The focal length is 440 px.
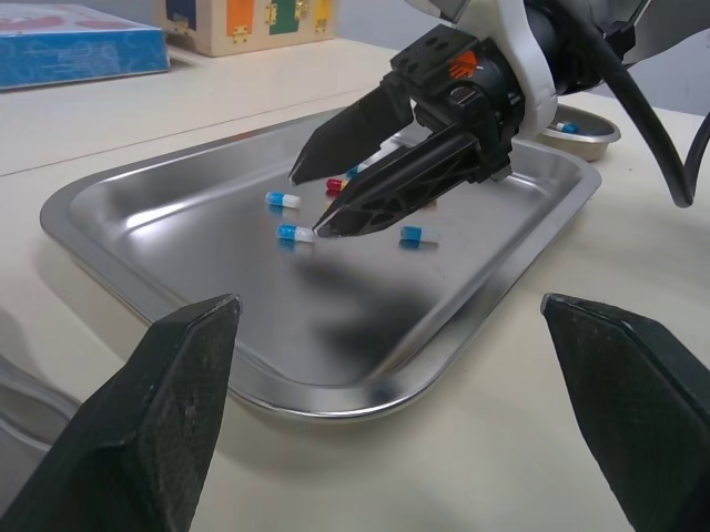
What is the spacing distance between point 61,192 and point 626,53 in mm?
273

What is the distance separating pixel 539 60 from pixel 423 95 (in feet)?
0.15

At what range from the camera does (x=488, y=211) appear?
11.40 inches

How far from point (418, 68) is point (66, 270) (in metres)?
0.18

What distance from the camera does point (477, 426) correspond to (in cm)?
15.9

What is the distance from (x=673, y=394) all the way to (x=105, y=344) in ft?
0.58

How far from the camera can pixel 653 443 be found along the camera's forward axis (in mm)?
66

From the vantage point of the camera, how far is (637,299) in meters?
0.23

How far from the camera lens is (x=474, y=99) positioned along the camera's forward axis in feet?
0.55

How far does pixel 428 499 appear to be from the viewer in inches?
5.26

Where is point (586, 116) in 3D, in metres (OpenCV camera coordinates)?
(0.231, -0.151, 0.434)

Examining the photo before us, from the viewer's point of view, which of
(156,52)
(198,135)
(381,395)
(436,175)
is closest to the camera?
(381,395)

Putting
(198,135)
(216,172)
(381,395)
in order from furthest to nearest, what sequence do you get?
1. (198,135)
2. (216,172)
3. (381,395)

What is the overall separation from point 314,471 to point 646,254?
25.0 cm

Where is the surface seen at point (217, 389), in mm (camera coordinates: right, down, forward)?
(-27, 24, 86)

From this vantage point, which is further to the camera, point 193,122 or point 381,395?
point 193,122

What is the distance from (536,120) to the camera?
0.18 meters

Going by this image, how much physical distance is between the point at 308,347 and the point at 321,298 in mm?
31

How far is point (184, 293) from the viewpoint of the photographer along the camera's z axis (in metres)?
0.20

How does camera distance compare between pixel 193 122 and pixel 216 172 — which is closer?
pixel 216 172

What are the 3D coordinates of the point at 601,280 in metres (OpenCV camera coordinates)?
(0.139, 0.008, 0.245)

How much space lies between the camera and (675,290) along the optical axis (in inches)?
9.60
